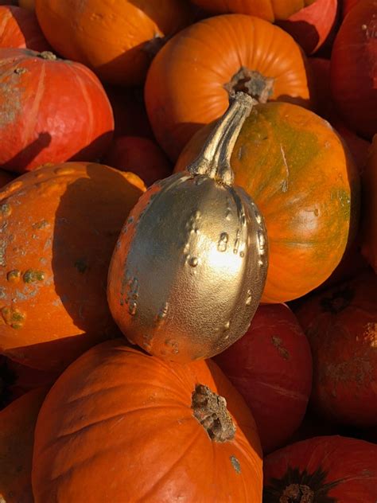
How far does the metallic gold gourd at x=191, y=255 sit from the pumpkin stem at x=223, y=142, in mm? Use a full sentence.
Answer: As the crow flies, the pumpkin stem at x=223, y=142 to the metallic gold gourd at x=191, y=255 is 110 millimetres.
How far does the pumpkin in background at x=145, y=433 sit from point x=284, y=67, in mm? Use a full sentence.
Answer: As the crow flies, point x=284, y=67 to the pumpkin in background at x=145, y=433 is 542 millimetres.
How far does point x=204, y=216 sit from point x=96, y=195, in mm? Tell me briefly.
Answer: As the crow flies, point x=96, y=195 to point x=204, y=216 is 164 millimetres.
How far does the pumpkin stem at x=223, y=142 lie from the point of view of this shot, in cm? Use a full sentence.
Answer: The pumpkin stem at x=223, y=142 appears at a camera distance of 65.8 centimetres.
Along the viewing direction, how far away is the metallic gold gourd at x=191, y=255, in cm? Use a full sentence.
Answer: The distance between the lens and the metallic gold gourd at x=191, y=255 is 61.2 centimetres.
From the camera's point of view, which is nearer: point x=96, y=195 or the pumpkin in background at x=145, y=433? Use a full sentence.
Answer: From the camera's viewpoint, the closer of point x=96, y=195 and the pumpkin in background at x=145, y=433 is the pumpkin in background at x=145, y=433.
